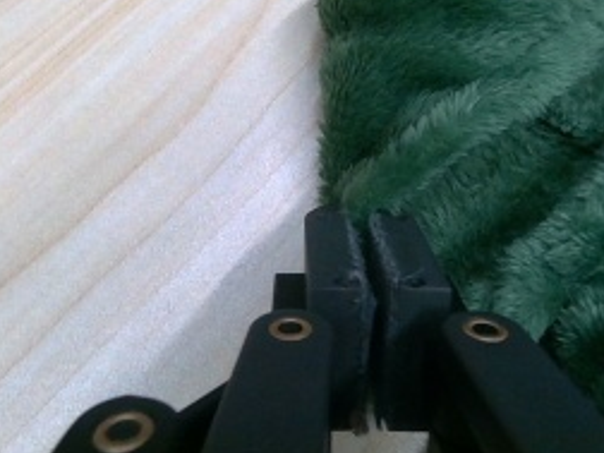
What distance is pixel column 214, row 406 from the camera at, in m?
0.068
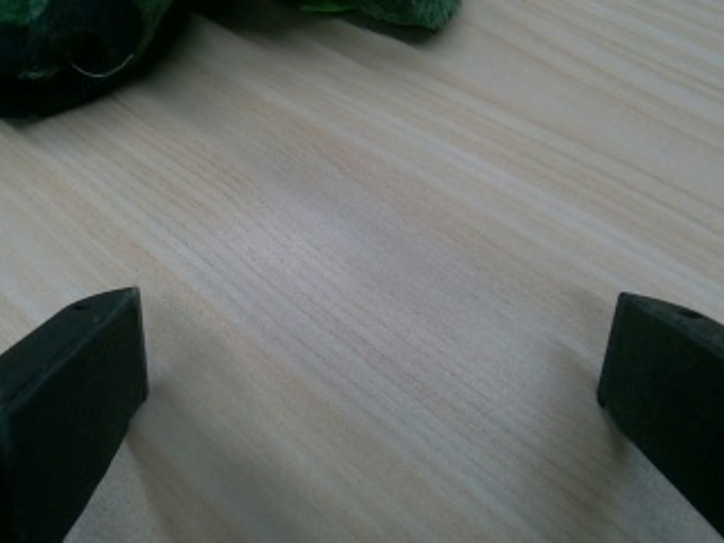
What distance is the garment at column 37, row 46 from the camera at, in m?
0.107
